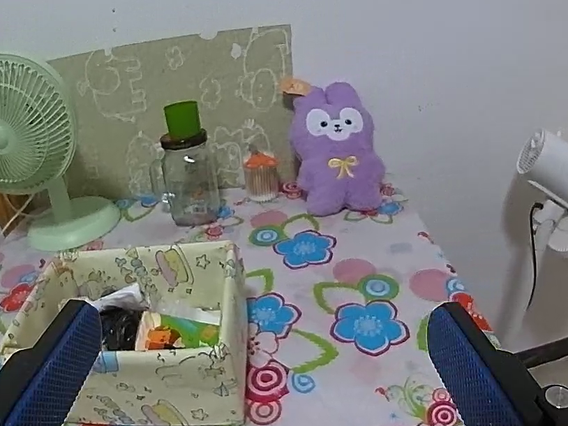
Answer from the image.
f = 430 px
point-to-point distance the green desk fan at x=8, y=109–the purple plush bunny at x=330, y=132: 476 mm
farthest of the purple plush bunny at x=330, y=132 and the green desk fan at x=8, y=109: The purple plush bunny
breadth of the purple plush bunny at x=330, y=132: 120 mm
